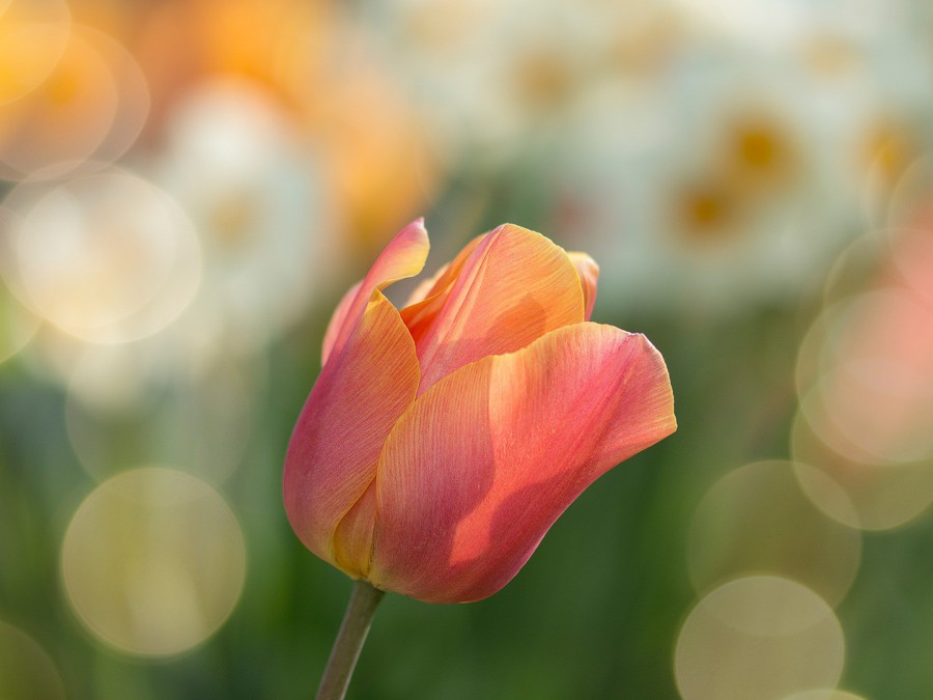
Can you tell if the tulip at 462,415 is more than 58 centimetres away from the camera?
No.
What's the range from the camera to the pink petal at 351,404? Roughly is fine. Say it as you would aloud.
Twenty-six centimetres.
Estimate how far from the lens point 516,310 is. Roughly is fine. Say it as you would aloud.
Twenty-five centimetres.
